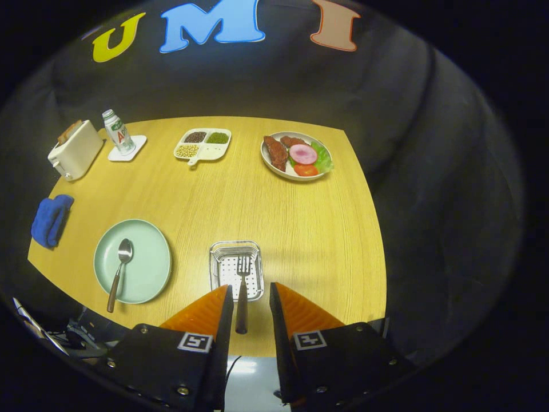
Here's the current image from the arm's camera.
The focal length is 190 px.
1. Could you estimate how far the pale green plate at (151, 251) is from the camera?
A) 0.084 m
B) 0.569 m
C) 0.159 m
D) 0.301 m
D) 0.301 m
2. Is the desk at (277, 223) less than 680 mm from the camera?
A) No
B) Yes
B) Yes
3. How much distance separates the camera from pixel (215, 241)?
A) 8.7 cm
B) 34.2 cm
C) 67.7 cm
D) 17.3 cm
B) 34.2 cm
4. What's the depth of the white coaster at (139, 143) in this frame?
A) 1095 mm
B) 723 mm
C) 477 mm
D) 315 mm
C) 477 mm
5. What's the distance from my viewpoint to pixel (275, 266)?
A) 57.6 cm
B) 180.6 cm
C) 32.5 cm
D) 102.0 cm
C) 32.5 cm
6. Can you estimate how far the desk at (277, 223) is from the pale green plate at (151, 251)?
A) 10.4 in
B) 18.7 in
A) 10.4 in
